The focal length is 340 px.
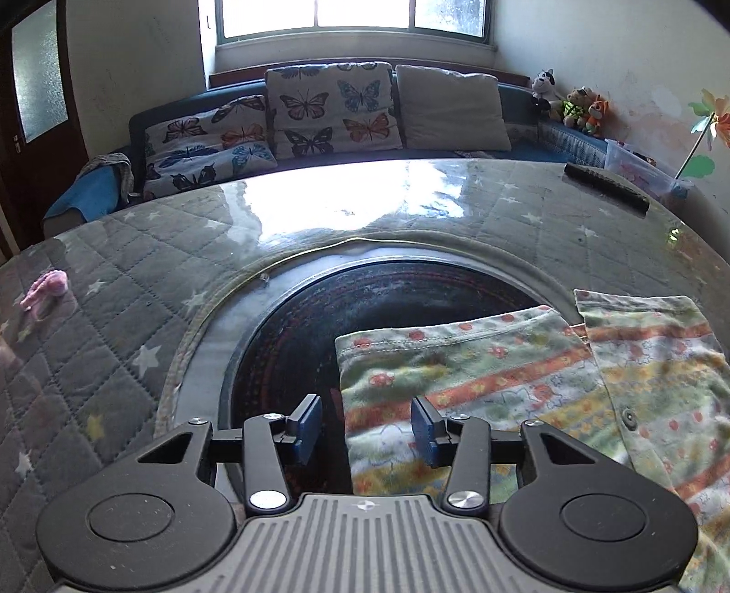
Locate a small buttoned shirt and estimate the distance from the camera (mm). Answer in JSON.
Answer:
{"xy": [525, 388], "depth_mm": 178}

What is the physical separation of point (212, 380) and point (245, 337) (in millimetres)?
37

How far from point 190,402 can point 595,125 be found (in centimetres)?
209.6

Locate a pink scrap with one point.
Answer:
[46,290]

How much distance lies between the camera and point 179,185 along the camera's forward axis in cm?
113.6

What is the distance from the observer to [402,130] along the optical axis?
1.471 m

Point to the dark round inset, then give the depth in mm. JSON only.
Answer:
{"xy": [365, 319], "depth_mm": 222}

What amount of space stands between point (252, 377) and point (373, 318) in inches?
3.38

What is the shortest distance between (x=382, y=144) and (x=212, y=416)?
5.095 ft

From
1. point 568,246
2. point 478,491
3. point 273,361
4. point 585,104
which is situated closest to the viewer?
point 478,491

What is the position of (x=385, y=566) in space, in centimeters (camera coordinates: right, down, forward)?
(0.3, 3.6, 4.1)

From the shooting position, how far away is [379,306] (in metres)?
0.230

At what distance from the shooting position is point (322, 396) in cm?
18.1

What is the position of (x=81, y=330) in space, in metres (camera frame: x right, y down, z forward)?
(-0.237, 0.008, 0.206)

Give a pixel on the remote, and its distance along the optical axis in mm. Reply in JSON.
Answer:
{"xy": [607, 187], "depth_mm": 423}

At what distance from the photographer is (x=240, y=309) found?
227 millimetres

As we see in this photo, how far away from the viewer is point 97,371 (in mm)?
179

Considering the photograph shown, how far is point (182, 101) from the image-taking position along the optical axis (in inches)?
46.67

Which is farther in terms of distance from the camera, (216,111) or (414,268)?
(216,111)

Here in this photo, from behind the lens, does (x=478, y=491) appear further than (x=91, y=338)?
No

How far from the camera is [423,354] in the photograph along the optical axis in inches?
7.79
